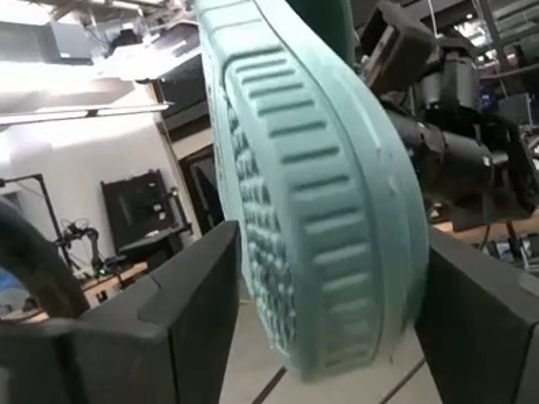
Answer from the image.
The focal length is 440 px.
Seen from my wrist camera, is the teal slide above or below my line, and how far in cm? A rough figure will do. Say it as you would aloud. Two centimetres up
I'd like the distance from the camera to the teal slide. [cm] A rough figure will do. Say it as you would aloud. Eight centimetres
